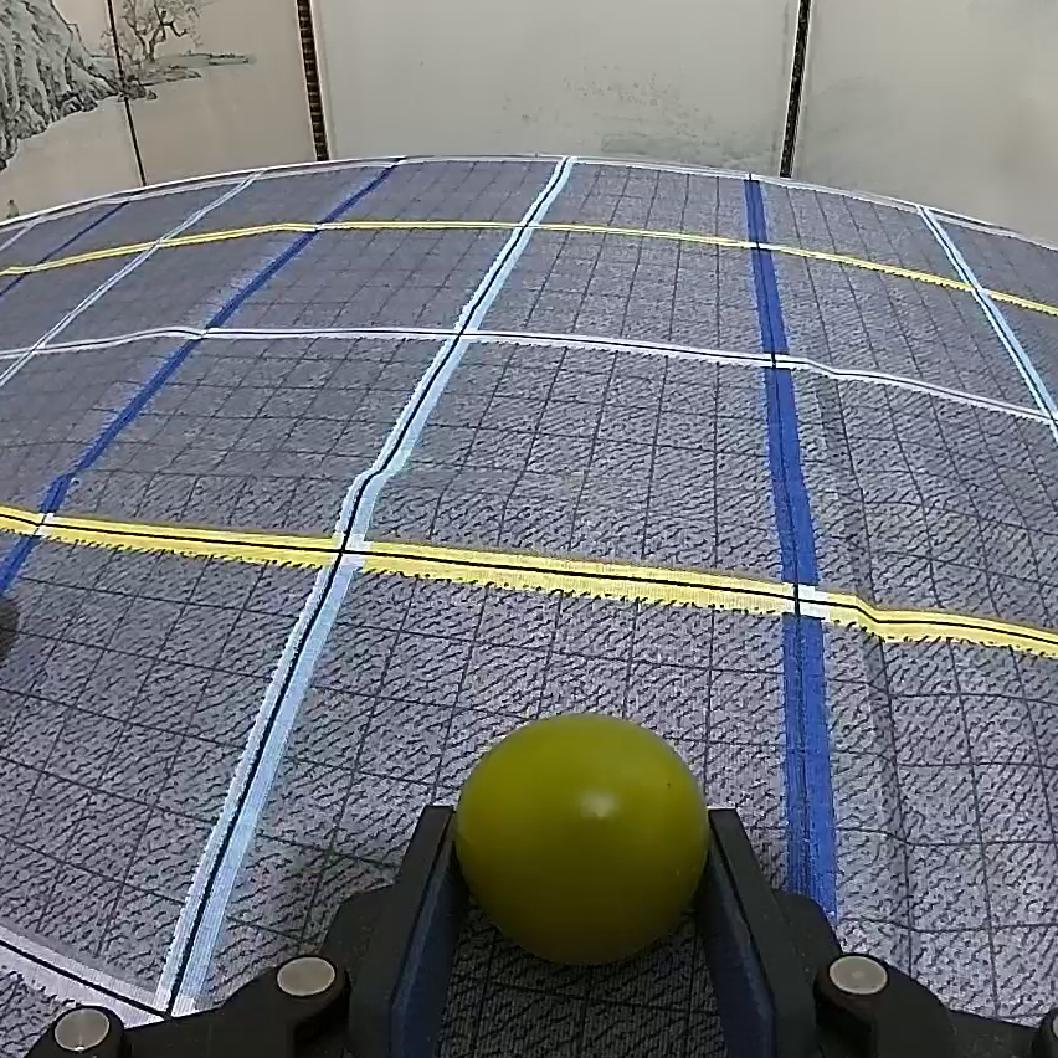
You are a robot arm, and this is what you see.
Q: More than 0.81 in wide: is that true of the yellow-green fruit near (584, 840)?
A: yep
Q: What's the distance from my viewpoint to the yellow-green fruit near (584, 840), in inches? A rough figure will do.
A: From the lens, the yellow-green fruit near (584, 840) is about 4 in away.
